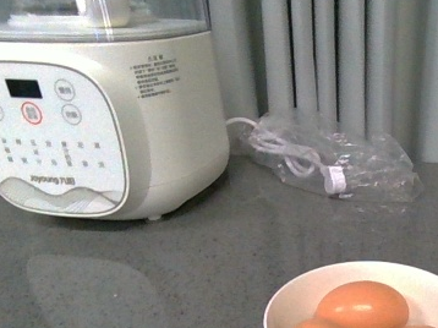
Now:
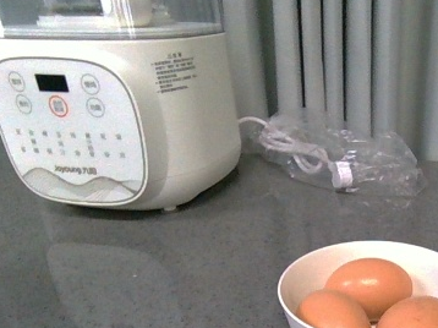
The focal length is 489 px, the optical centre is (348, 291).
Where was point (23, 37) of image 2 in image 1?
out of view
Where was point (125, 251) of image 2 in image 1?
[106, 267]
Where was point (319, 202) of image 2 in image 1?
[311, 209]
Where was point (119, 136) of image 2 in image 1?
[97, 145]
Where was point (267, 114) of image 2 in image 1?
[257, 113]
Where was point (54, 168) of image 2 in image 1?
[30, 178]
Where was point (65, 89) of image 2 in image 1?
[38, 95]
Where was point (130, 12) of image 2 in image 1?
[107, 12]
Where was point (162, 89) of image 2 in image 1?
[142, 94]
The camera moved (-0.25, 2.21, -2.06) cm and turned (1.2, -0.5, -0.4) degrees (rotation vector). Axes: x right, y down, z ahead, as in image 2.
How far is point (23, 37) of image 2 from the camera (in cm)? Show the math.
In image 1: out of view, so can't triangulate
Estimated depth ≈ 41.4 cm
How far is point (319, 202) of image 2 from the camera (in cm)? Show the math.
In image 1: (311, 209)
Lens distortion: small
With the camera's turn undone = (311, 209) rotated by (-1.2, 0.5, 0.4) degrees = (316, 219)
Disparity in y = 219 - 202 = 17 px
Pixels from centre = 219 - 291 = -72 px
Depth = (focal length · move down - pixels from centre · move ahead) / disparity = (489 · 2.21 - (-72) · (-2.06)) / 17 = (1080.69 - 148.32) / 17 = 932.37 / 17 = 54.8 cm
